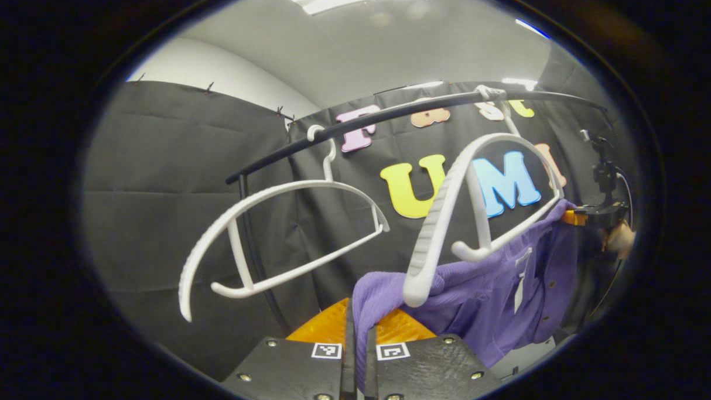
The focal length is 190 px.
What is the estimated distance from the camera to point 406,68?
1789 mm

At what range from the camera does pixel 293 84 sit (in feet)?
6.28

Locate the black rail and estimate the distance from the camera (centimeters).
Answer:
[403,111], 20.4 centimeters

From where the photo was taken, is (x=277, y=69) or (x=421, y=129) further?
(x=277, y=69)

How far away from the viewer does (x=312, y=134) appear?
229mm

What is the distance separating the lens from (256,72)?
4.230 ft

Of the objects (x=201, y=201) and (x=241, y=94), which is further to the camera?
(x=241, y=94)

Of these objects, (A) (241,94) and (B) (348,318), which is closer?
(B) (348,318)

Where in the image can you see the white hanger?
[439,224]

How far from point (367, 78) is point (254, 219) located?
2.40 metres

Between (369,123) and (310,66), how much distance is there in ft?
7.48

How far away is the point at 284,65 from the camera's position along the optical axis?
4.966 feet

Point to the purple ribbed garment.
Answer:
[484, 298]

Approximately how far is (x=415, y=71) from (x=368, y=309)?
277.3cm

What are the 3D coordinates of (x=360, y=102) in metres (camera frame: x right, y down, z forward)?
(0.032, -0.704, 1.041)

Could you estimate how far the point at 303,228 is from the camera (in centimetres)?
98.0

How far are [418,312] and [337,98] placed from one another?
2951mm

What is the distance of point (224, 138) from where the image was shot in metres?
0.73

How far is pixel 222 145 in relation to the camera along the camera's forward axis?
71.9 cm

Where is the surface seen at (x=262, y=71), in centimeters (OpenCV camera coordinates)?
(-100.4, -157.8, 136.3)
